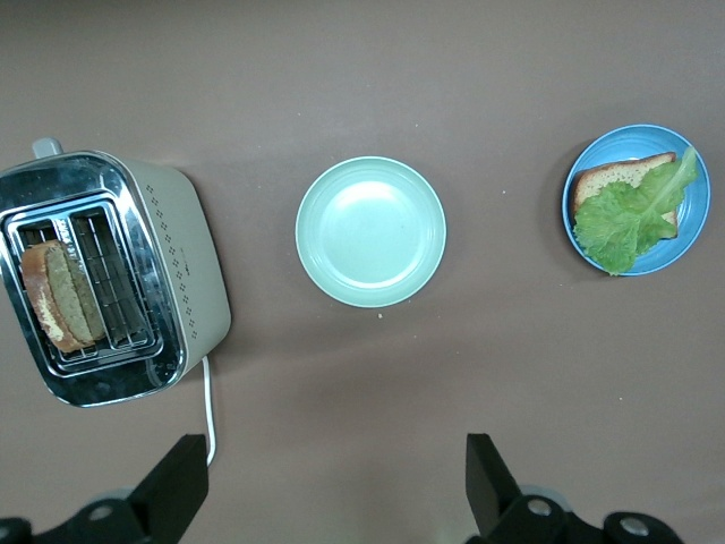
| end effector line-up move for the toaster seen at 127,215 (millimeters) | left: 218, then up: 98 |
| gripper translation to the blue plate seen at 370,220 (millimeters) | right: 16, then up: 100, then forward: 437 |
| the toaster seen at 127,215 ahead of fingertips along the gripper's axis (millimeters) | 261 |
